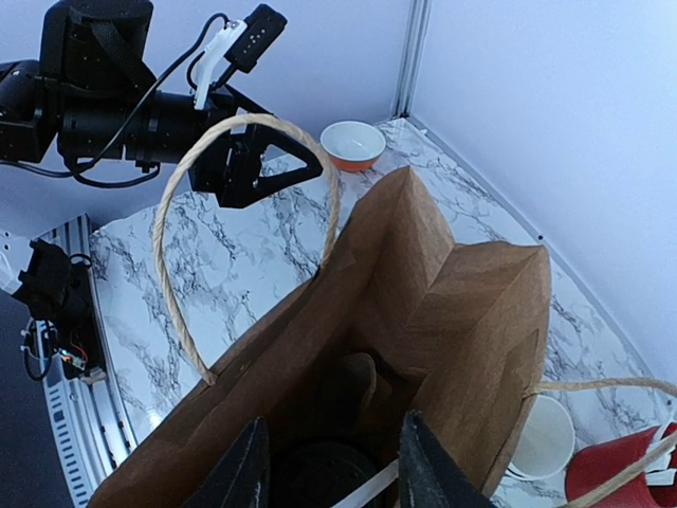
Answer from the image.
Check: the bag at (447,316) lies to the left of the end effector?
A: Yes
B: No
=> B
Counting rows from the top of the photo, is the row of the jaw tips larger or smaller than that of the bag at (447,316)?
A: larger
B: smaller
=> A
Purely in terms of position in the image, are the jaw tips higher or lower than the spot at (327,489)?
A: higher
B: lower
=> A
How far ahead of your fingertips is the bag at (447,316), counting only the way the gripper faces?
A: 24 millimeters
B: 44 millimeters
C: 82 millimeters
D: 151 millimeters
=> D
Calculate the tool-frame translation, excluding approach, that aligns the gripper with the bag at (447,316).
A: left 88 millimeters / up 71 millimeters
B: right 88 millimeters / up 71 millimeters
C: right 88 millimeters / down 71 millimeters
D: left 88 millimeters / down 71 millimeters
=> C
